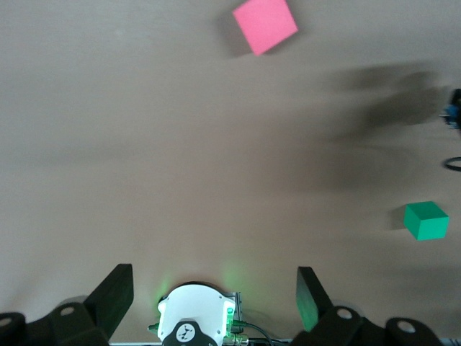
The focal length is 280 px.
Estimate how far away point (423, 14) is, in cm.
38.5
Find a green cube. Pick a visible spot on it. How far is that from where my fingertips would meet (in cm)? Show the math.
Where the fingertips would meet: pixel (215, 281), depth ≈ 16.4 cm
Green cube: pixel (426, 220), depth ≈ 49.5 cm
Ahead = object depth − fingertip depth = 49.5 − 16.4 = 33.1 cm
Right of the fingertips ≈ 35.7 cm
Down from the fingertips ≈ 1.7 cm
Distance = √(ahead² + right² + down²) = √(33.1² + 35.7² + 1.7²) = 48.7 cm
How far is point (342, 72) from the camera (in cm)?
42.3
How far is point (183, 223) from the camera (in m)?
0.567
